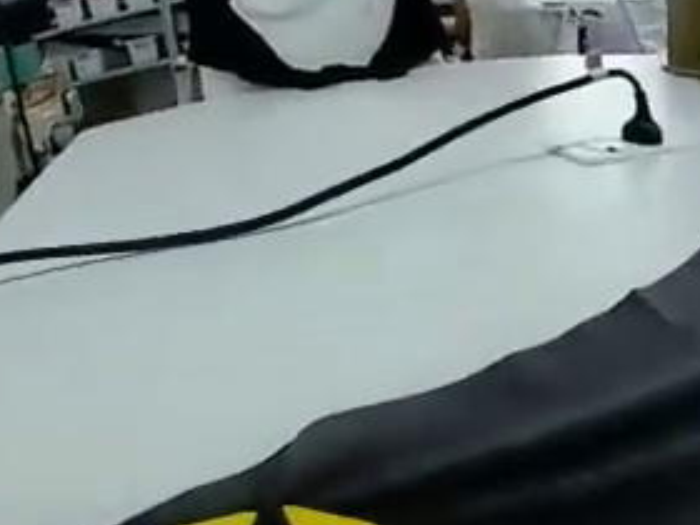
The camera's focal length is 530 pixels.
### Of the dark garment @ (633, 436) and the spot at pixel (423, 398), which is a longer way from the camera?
the spot at pixel (423, 398)

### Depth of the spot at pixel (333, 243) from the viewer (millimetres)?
265 millimetres

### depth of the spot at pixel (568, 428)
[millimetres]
137 millimetres

